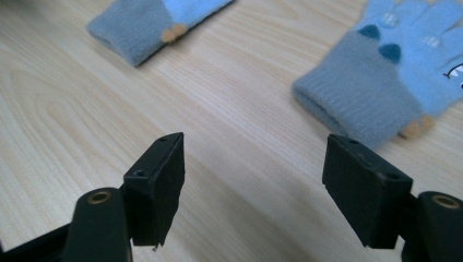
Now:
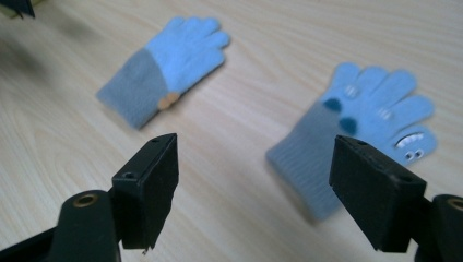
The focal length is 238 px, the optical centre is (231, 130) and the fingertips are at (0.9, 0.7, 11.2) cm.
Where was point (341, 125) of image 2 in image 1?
[381, 52]
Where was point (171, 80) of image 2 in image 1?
[177, 11]
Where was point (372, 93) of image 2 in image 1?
[414, 22]
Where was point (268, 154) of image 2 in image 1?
[296, 84]
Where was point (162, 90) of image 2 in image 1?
[166, 21]
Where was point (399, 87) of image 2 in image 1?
[445, 16]
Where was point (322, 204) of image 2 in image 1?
[368, 133]
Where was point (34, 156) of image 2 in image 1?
[10, 97]
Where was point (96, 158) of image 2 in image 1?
[86, 98]
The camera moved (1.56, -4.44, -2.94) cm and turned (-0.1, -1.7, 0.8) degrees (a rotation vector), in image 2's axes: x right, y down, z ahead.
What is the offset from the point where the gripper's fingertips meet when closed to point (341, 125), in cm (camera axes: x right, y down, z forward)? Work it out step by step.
Match in image 1: (381, 52)
Lens distortion: small
With the camera's turn undone = (381, 52) rotated by (0.1, 1.7, -0.8) degrees = (390, 48)
Parallax in y = 48 - 125 = -77 px
Pixels from centre = 48 - 130 = -82 px
Depth = (focal length * move down - pixels from centre * move ahead) / parallax = (238 * (-4.44) - (-82) * (-2.94)) / (-77) = (-1056.72 - 241.08) / (-77) = -1297.8 / (-77) = 16.9 cm
Right of the camera = (x - centre x) * depth / focal length = (341 - 231) * 16.9 / 238 = 7.8 cm
Down from the camera = (y - centre y) * depth / focal length = (125 - 130) * 16.9 / 238 = -0.4 cm
From the fingertips = (right, down, depth) - fingertips = (7.8, -0.4, 16.9) - (0.9, 0.7, 11.2) = (6.9, -1.1, 5.7) cm
Between the fingers? no
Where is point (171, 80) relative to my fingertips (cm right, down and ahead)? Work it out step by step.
Match in image 1: (177, 11)
Lens distortion: small
With the camera's turn undone = (177, 11) rotated by (0.1, 1.7, -0.8) degrees = (183, 12)
Parallax in y = 12 - 80 = -68 px
Pixels from centre = 12 - 130 = -118 px
Depth = (focal length * move down - pixels from centre * move ahead) / parallax = (238 * (-4.44) - (-118) * (-2.94)) / (-68) = (-1056.72 - 346.92) / (-68) = -1403.64 / (-68) = 20.6 cm
Right of the camera = (x - centre x) * depth / focal length = (171 - 231) * 20.6 / 238 = -5.2 cm
Down from the camera = (y - centre y) * depth / focal length = (80 - 130) * 20.6 / 238 = -4.3 cm
From the fingertips = (right, down, depth) - fingertips = (-5.2, -4.3, 20.6) - (0.9, 0.7, 11.2) = (-6.1, -5.0, 9.4) cm
Between the fingers? no
